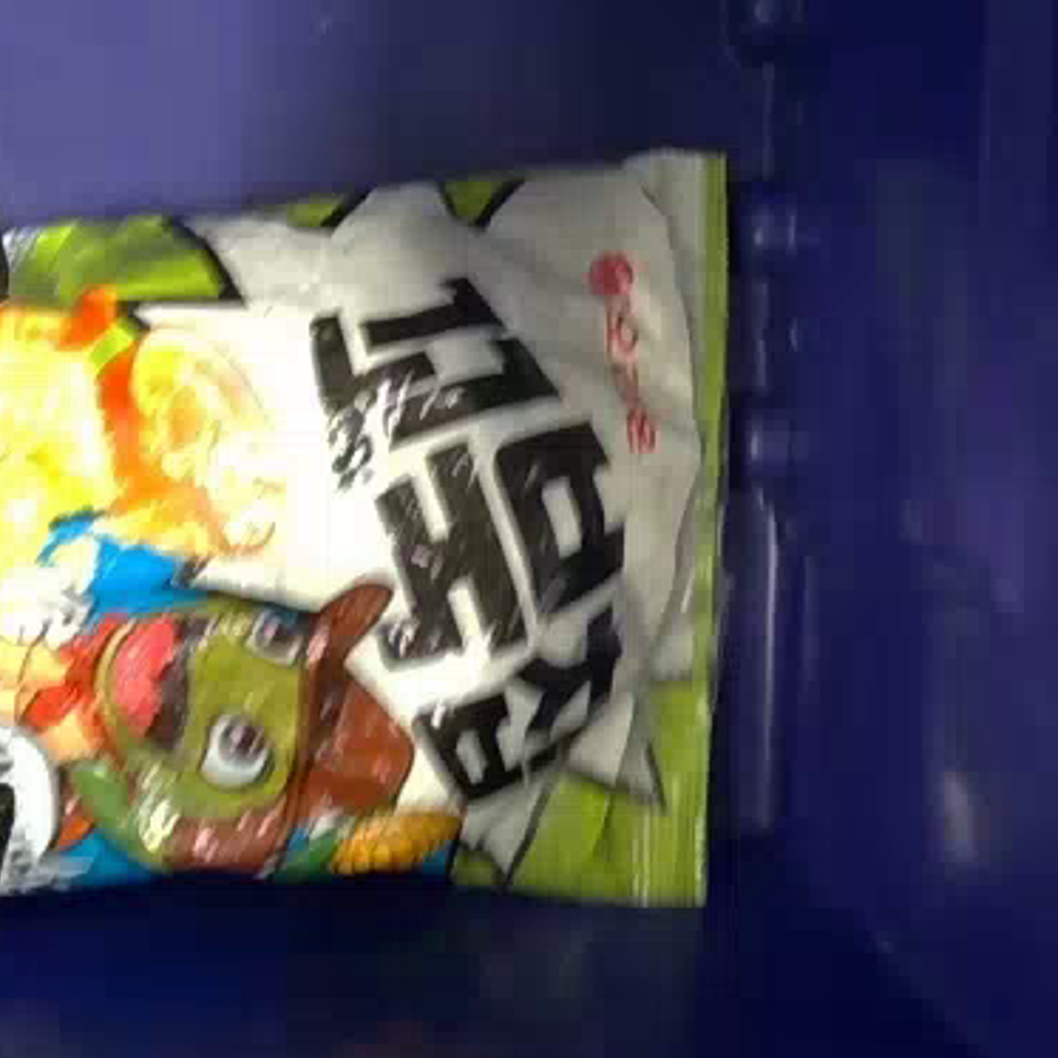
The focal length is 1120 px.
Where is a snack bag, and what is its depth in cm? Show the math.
Pixel: (253, 517)
Opposite edges: (160, 216), (167, 872)
Size in the image = √((167 − 160)² + (872 − 216)²) = 656 px
Real size ≈ 13.2 cm
Depth = focal length × real size ÷ size in the image = 1120 × 13.2 ÷ 656 = 22.5 cm
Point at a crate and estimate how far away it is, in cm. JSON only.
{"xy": [1048, 489], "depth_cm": 18.6}
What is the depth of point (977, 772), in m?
0.21
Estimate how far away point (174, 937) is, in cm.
24.0
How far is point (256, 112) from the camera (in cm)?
25.5
